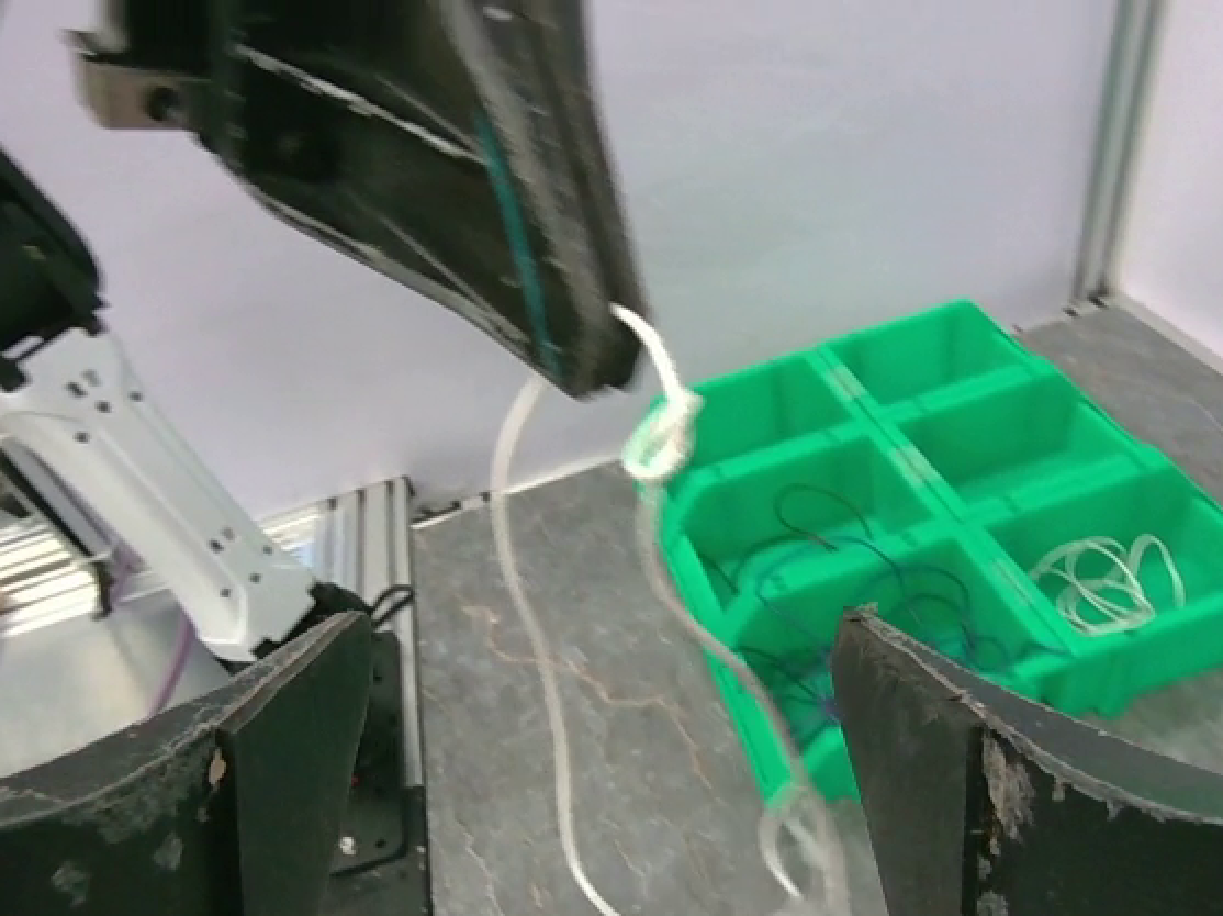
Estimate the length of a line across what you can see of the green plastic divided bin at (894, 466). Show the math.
True span: about 31.7 cm
Opposite edges: (699, 617), (1171, 464)
Span in the image = sqrt((1171 - 699)^2 + (617 - 464)^2) = 496 px
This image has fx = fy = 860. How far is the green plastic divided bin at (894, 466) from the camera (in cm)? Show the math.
Depth = focal length * true span / span in the image = 860 * 31.7 / 496 = 55.0 cm
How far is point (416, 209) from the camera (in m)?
0.137
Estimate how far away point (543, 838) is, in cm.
53.7
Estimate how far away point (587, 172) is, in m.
0.122
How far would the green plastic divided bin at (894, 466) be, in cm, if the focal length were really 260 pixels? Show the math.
Depth = focal length * true span / span in the image = 260 * 31.7 / 496 = 16.6 cm
